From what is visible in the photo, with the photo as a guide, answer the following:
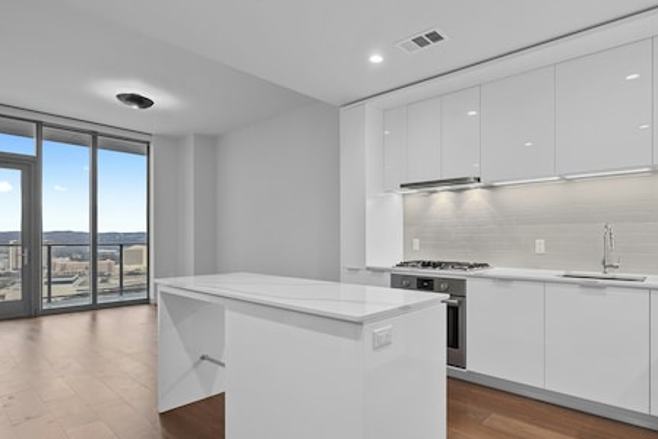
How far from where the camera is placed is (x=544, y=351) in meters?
2.62

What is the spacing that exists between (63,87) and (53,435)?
3926mm

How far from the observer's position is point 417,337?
169cm

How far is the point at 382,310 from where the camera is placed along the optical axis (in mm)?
1506

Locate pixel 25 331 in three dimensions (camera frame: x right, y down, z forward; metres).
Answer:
(-3.68, 1.39, 5.27)

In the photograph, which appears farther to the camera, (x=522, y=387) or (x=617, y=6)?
(x=522, y=387)

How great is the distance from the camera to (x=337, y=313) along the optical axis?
1.48 meters

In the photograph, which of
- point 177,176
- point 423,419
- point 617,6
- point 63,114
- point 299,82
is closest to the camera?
point 423,419

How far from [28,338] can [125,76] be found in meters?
3.17

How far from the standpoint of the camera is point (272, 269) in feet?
19.6

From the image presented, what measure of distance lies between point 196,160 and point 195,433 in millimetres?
5386

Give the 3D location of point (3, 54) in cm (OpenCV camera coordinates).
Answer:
(-301, -153, 417)

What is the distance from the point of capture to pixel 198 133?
23.3ft

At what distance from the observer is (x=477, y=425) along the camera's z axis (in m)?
2.40

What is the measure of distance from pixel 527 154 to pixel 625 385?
176cm

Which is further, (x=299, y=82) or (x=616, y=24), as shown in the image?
(x=299, y=82)

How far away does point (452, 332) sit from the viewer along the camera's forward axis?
10.4 ft

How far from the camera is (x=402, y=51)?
3.03 meters

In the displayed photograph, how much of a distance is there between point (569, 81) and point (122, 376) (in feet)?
14.1

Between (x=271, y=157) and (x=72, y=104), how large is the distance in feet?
8.40

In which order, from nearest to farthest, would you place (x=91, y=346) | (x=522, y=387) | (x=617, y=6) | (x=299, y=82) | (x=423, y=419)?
1. (x=423, y=419)
2. (x=617, y=6)
3. (x=522, y=387)
4. (x=299, y=82)
5. (x=91, y=346)

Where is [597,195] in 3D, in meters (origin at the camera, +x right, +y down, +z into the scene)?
(2.11, -0.19, 2.90)

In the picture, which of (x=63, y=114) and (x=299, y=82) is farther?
(x=63, y=114)
